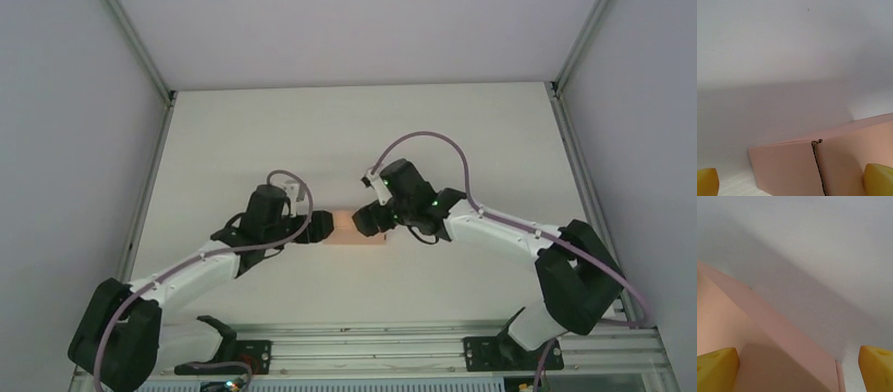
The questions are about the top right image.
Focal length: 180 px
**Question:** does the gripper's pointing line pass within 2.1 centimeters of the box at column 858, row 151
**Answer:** no

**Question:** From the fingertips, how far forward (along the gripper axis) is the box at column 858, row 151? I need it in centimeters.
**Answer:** 0.8 centimeters in the pointing direction.

